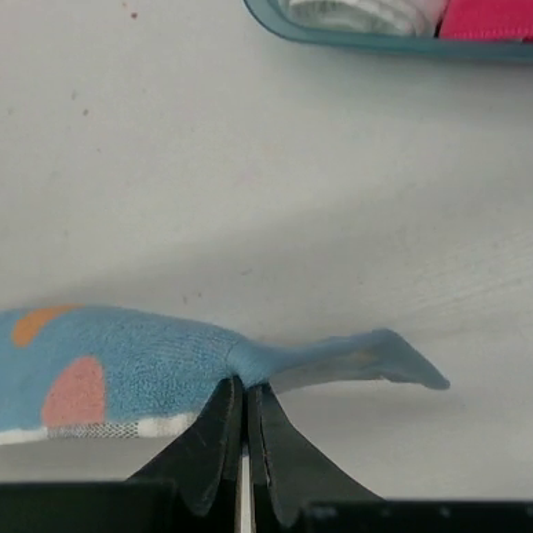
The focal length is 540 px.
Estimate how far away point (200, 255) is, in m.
0.48
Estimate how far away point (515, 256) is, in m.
0.38
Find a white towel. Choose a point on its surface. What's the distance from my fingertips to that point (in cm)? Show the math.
Where the fingertips would meet: pixel (245, 393), depth ≈ 14.9 cm
White towel: pixel (409, 13), depth ≈ 34.5 cm
Forward = object depth − fingertip depth = 34.5 − 14.9 = 19.6 cm
Right of the fingertips ≈ 10.4 cm
Down from the fingertips ≈ -22.1 cm
Distance = √(forward² + right² + down²) = √(19.6² + 10.4² + (-22.1)²) = 31.3 cm
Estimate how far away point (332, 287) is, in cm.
43.3
